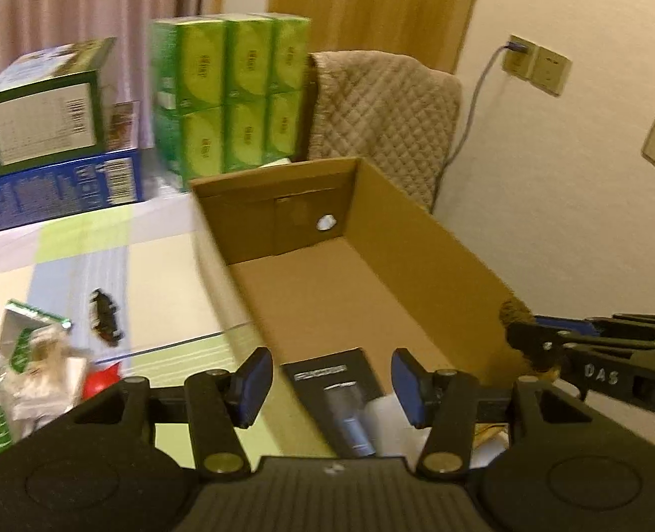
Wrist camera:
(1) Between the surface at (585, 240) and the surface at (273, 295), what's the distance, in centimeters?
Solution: 63.8 cm
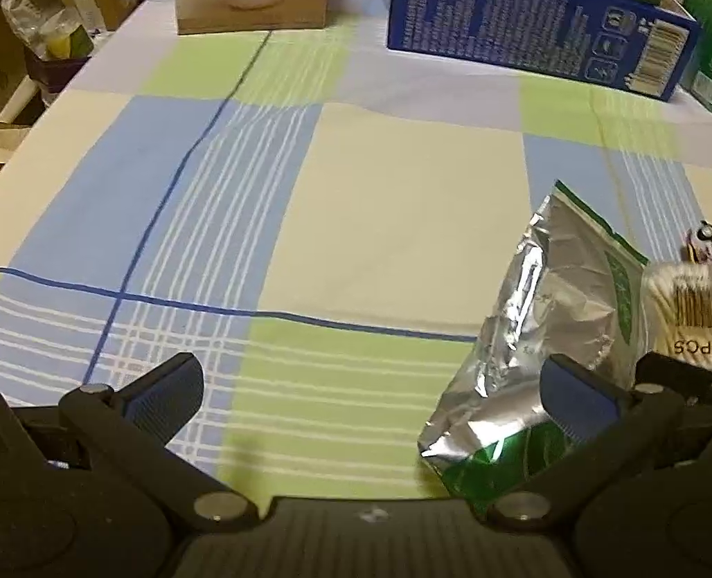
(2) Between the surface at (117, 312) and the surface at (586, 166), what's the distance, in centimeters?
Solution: 31.8 cm
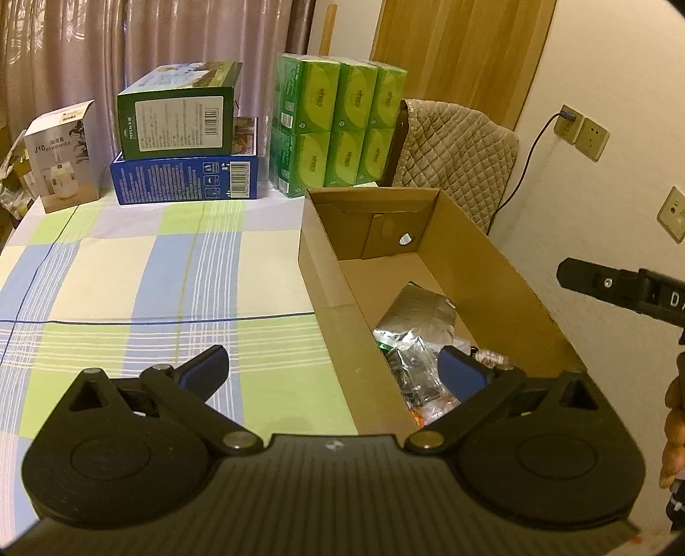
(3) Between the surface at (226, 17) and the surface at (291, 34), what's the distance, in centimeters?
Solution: 31.0 cm
